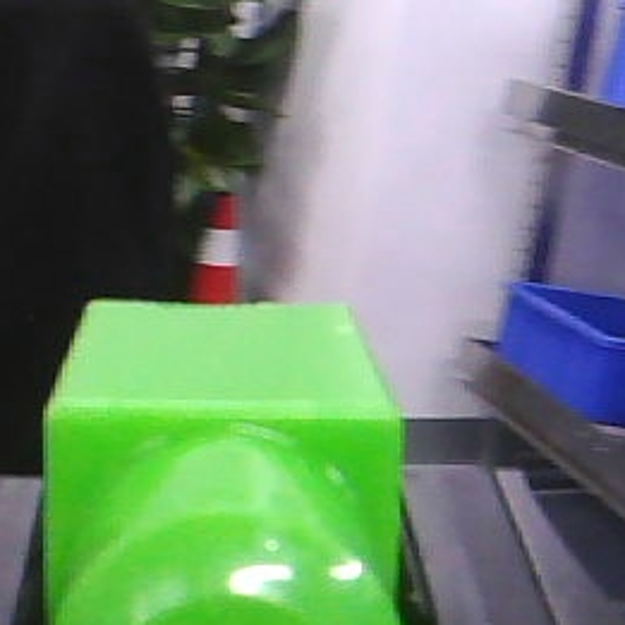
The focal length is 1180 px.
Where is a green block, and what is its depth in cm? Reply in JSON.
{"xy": [221, 437], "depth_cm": 9.2}
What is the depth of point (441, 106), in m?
2.46
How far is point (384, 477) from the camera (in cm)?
9.5
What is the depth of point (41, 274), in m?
1.32
